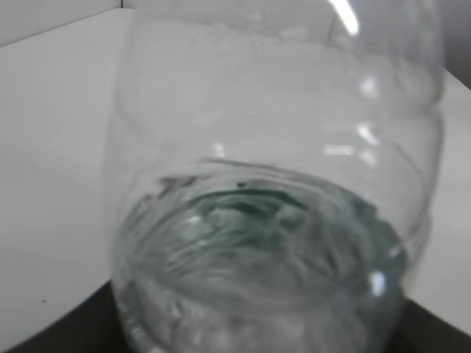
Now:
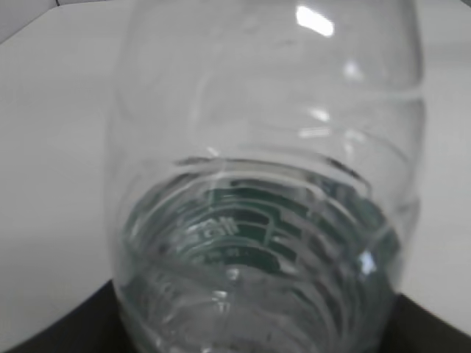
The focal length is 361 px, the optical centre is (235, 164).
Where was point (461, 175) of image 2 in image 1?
[453, 208]
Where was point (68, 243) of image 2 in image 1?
[127, 177]
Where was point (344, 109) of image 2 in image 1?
[363, 143]
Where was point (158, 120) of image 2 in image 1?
[207, 112]
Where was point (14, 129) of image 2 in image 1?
[80, 88]
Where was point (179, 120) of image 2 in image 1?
[225, 116]
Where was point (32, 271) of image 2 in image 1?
[96, 188]
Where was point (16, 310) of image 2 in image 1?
[82, 212]
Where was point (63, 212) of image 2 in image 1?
[124, 155]
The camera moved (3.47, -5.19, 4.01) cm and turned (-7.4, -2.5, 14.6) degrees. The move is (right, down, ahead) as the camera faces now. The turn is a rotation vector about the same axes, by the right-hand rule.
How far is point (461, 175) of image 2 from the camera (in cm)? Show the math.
Same point in image 1: (453, 208)
Lens distortion: small
Corrected for the turn = (453, 208) rotated by (7.4, 2.5, -14.6) degrees = (474, 102)
Parallax in y = 102 − 175 = -73 px
Pixels from centre = 102 − 164 = -62 px
Depth = (focal length × move down − pixels from centre × move ahead) ÷ parallax = (361 × (-5.19) − (-62) × 4.01) ÷ (-73) = (-1873.59 − (-248.62)) ÷ (-73) = -1624.97 ÷ (-73) = 22.3 cm
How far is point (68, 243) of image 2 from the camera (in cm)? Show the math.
Same point in image 1: (127, 177)
Lens distortion: small
Corrected for the turn = (127, 177) rotated by (7.4, 2.5, -14.6) degrees = (145, 155)
Parallax in y = 155 − 243 = -88 px
Pixels from centre = 155 − 164 = -9 px
Depth = (focal length × move down − pixels from centre × move ahead) ÷ parallax = (361 × (-5.19) − (-9) × 4.01) ÷ (-88) = (-1873.59 − (-36.09)) ÷ (-88) = -1837.5 ÷ (-88) = 20.9 cm
